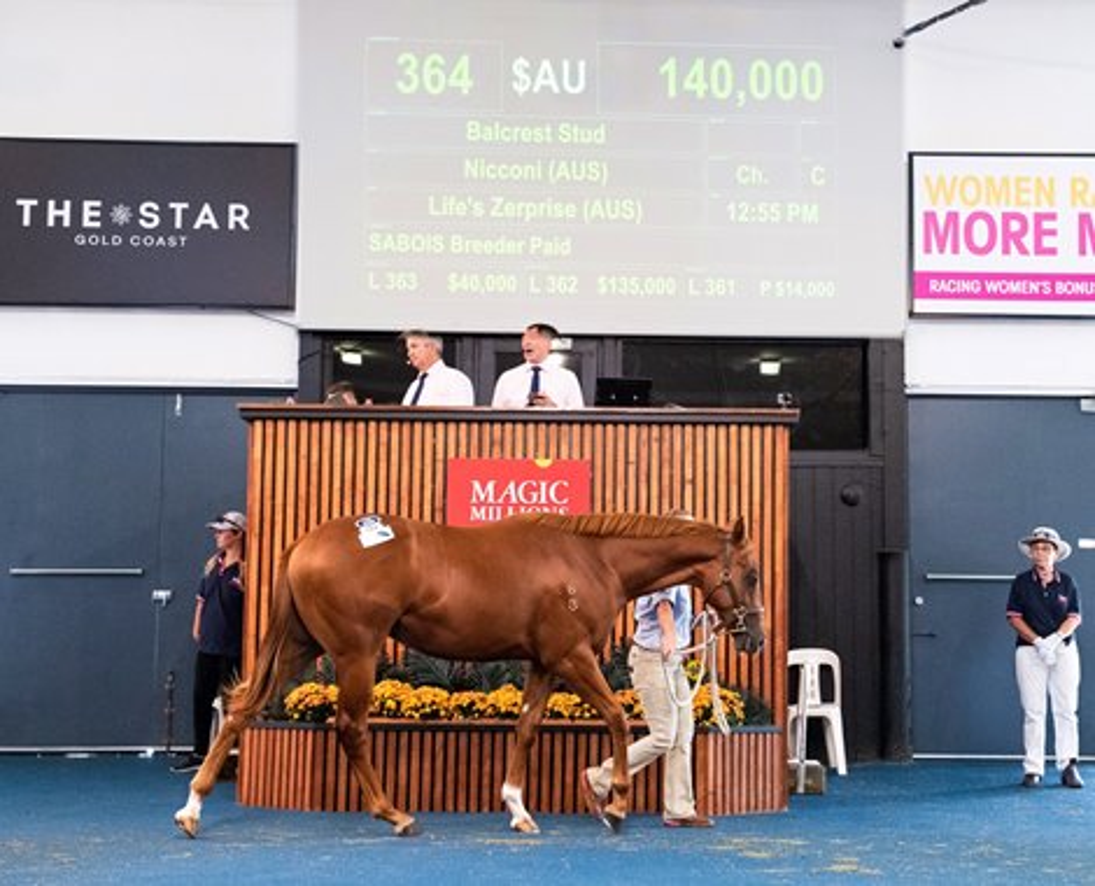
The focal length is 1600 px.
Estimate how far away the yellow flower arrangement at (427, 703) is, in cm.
924.2
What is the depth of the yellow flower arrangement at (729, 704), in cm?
945.7
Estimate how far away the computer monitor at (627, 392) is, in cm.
1045.3
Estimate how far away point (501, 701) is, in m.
9.305
